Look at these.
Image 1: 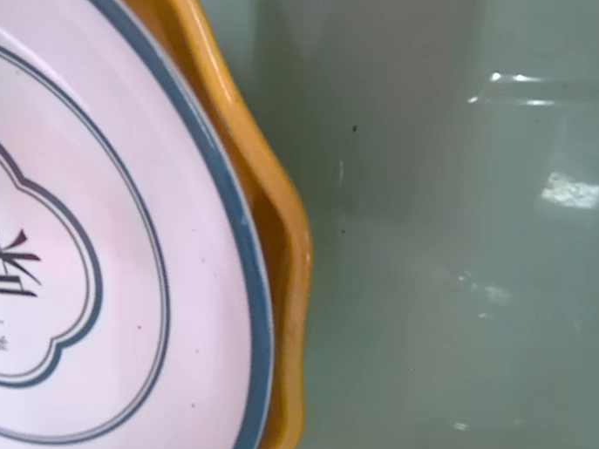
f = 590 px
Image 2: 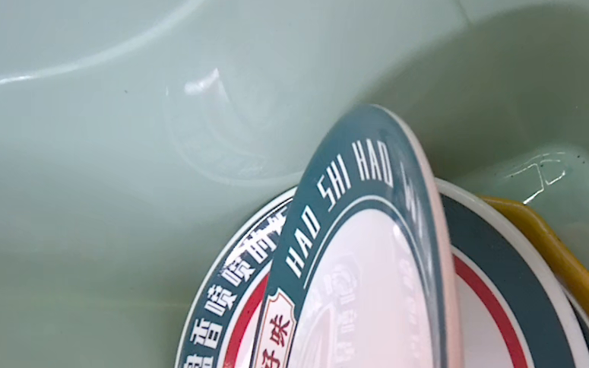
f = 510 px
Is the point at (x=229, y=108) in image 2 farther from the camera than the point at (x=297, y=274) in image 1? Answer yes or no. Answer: Yes
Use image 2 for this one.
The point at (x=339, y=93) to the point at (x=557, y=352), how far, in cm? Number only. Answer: 10.6
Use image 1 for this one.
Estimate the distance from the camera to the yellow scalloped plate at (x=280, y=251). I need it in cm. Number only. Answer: 12.3
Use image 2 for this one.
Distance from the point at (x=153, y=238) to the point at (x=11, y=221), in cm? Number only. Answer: 4.8
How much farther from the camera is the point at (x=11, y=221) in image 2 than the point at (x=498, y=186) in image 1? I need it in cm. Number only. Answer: 6.3
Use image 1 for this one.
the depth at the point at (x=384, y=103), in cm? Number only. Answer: 13.2
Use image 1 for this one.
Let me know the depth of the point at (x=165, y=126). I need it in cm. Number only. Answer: 11.1
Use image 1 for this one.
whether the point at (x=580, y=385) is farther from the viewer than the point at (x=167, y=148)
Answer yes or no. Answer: Yes
